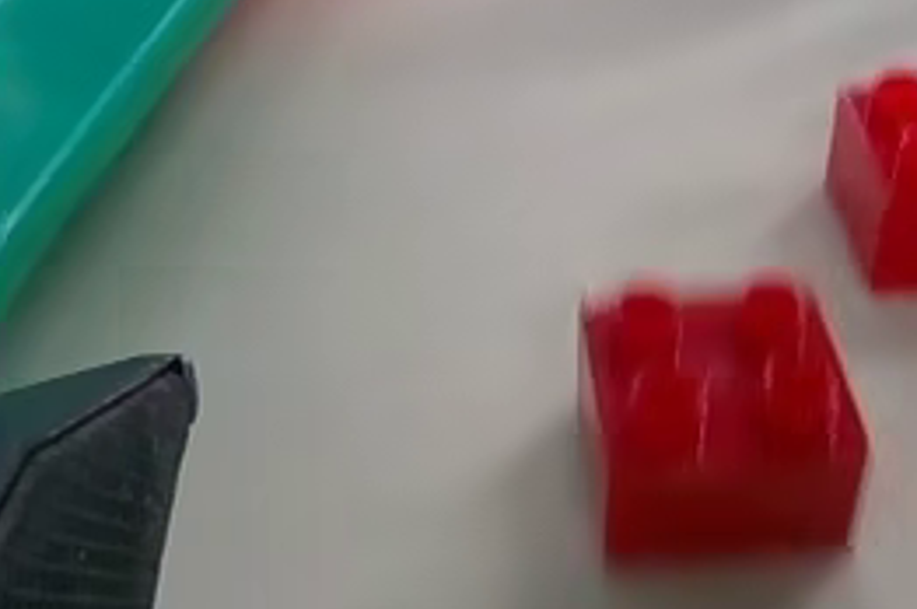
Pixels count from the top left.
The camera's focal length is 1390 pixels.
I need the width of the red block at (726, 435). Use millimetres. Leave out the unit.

34

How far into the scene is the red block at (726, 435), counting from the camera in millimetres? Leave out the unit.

171

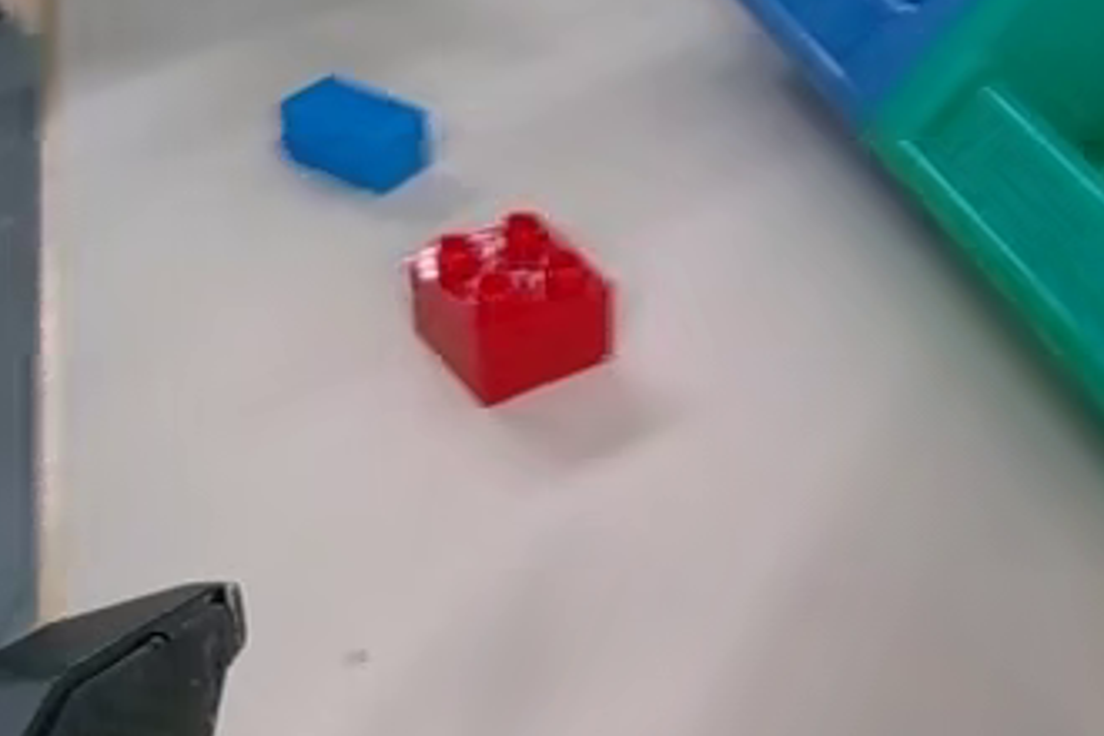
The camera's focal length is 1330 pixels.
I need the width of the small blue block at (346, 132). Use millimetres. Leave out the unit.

22

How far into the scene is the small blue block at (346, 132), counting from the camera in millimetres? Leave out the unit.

309

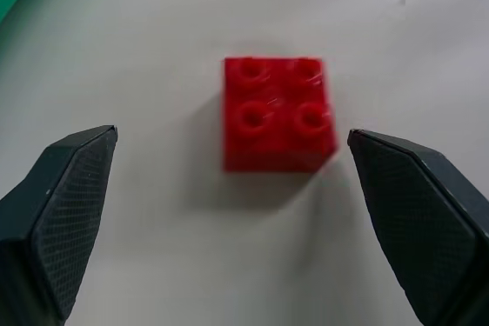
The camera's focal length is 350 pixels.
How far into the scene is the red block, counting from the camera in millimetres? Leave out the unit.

103

